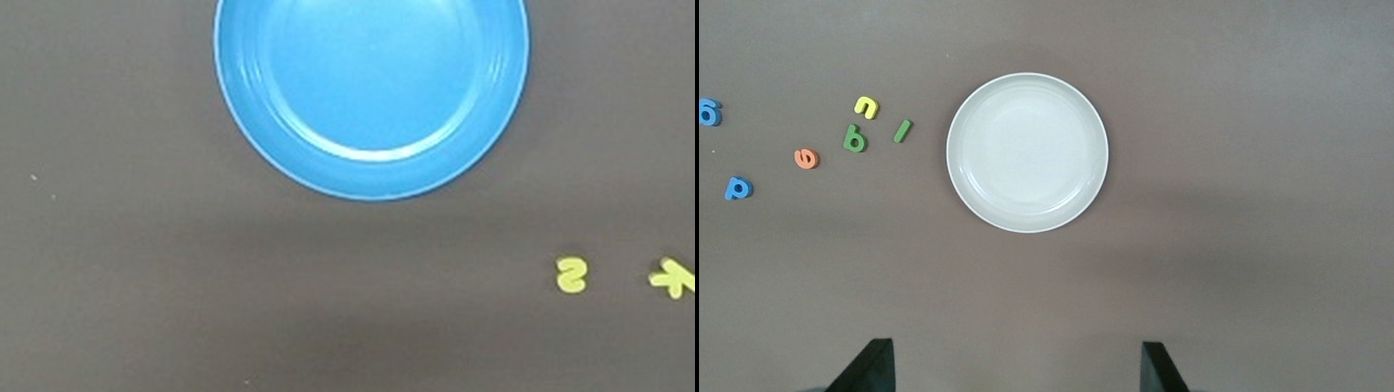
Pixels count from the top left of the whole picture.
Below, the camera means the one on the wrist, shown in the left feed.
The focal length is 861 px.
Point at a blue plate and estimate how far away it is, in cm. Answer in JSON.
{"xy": [373, 45], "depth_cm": 55.6}
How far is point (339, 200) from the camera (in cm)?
58.2
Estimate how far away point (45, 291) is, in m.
0.595
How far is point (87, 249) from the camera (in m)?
0.590
